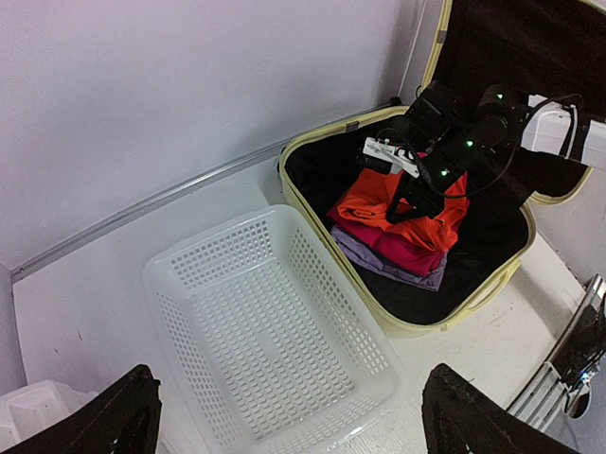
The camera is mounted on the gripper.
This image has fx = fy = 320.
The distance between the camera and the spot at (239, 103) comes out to 63.2 cm.
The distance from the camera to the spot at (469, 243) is 56.0 cm.
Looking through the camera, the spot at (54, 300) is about 50.6 cm away.
